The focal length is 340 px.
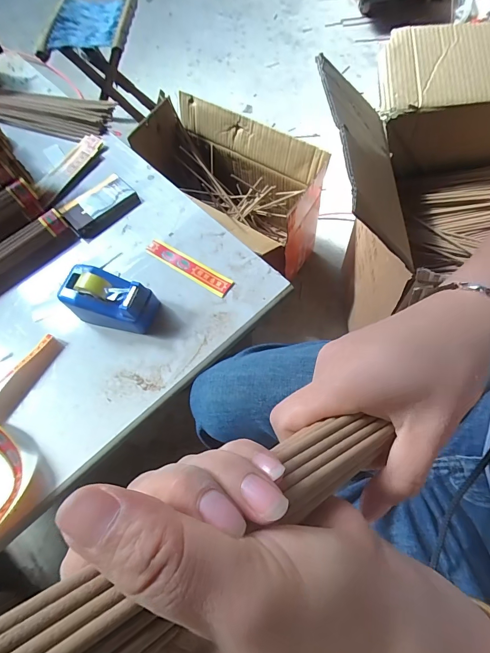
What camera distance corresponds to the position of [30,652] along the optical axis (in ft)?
0.253

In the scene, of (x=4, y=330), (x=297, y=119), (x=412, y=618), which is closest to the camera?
(x=412, y=618)

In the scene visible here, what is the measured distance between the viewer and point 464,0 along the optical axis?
132.6cm

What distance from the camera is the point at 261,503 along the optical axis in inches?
4.19

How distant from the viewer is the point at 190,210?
499mm

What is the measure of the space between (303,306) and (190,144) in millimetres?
488

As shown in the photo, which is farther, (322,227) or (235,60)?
(235,60)

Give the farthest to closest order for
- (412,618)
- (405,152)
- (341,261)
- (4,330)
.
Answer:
(341,261)
(405,152)
(4,330)
(412,618)

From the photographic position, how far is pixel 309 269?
3.072 ft

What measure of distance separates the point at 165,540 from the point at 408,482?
117 mm

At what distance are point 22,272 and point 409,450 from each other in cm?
51.7

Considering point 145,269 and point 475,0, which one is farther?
point 475,0

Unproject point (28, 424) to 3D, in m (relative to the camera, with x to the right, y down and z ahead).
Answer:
(-0.244, 0.112, 0.392)

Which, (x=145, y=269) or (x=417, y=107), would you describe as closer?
(x=145, y=269)

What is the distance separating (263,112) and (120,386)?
119.7 centimetres

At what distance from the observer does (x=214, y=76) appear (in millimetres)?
1334

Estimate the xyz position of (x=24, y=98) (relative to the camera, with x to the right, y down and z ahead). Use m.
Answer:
(-0.391, -0.406, 0.643)

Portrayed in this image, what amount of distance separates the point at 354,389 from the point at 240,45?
1674 mm

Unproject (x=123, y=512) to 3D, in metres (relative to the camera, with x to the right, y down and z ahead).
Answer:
(-0.032, 0.050, 0.091)

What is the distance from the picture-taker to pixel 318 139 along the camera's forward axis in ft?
3.798

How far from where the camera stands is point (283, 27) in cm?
143.1

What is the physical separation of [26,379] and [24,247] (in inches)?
7.30

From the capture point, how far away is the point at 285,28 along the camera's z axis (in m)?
1.425
